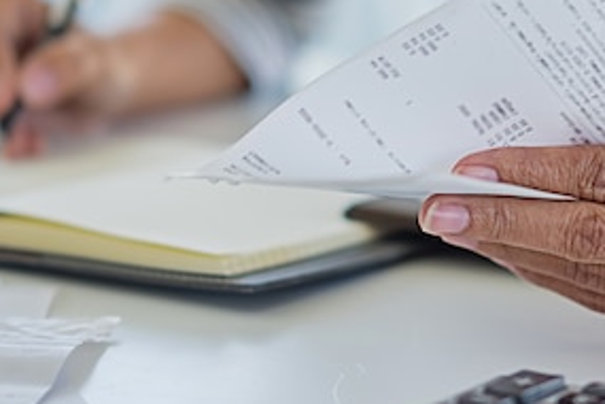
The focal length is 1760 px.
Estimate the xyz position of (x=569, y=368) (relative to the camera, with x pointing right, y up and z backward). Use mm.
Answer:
(109, -68, -719)

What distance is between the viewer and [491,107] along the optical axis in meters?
0.67

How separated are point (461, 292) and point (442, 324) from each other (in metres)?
0.06

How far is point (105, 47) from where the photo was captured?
54.4 inches

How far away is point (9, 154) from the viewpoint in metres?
1.21

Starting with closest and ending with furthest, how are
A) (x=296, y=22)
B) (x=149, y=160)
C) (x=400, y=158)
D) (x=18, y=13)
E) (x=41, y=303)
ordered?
1. (x=400, y=158)
2. (x=41, y=303)
3. (x=149, y=160)
4. (x=18, y=13)
5. (x=296, y=22)

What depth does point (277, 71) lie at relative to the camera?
158 cm

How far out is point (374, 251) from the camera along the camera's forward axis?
0.90 m

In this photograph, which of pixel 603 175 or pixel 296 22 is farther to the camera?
pixel 296 22

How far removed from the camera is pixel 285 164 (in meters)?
0.67

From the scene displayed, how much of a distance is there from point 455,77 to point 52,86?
659 mm

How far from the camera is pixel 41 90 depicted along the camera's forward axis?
49.8 inches

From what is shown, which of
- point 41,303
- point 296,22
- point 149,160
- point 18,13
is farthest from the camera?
point 296,22

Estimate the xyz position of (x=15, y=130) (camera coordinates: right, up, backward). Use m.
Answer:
(-0.20, 0.05, -1.24)

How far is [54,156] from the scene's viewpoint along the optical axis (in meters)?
1.20

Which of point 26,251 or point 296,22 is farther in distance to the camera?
point 296,22

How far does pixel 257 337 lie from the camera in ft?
2.56

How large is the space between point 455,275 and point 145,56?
1.94ft

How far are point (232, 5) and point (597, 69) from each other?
0.91 m

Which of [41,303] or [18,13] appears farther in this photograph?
[18,13]

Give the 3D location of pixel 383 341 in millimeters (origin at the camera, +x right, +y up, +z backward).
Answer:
(35, -61, -770)

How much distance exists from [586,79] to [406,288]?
232 millimetres

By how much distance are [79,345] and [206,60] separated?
77cm
